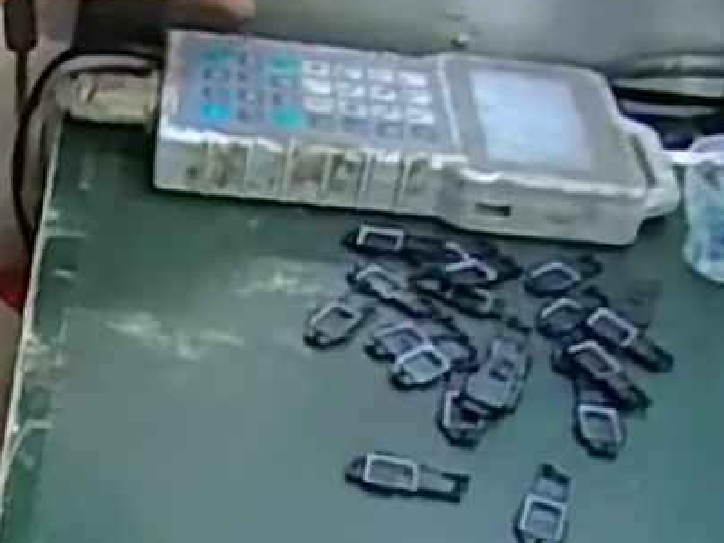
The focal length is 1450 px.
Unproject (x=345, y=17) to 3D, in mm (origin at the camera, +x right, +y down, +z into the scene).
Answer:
(-8, -121, 691)

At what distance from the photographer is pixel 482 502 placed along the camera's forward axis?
47.6 centimetres

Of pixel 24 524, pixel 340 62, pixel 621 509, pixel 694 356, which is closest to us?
pixel 24 524

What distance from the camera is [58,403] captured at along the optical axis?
482 mm

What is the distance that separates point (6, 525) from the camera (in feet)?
1.437

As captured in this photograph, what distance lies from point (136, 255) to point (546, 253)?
0.549 ft

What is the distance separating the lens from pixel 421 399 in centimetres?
51.2

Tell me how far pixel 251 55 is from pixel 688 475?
264 millimetres

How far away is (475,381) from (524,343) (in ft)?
0.116

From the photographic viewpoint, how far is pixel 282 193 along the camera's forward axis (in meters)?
0.590

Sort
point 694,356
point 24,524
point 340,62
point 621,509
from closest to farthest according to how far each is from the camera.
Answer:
1. point 24,524
2. point 621,509
3. point 694,356
4. point 340,62

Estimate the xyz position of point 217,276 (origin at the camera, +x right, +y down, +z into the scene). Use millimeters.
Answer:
(-55, 2, 548)

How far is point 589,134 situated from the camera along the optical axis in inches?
25.57

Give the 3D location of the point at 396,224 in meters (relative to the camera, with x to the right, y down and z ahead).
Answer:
(0.014, -0.019, 0.600)

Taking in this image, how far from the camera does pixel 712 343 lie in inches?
22.66

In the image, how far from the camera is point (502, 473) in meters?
0.488

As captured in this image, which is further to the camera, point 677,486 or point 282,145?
point 282,145

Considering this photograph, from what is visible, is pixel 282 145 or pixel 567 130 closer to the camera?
pixel 282 145

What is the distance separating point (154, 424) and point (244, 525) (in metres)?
0.051

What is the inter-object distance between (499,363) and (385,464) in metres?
0.070

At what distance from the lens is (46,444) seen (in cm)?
46.5

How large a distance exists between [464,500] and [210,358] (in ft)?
0.341

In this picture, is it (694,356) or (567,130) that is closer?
(694,356)
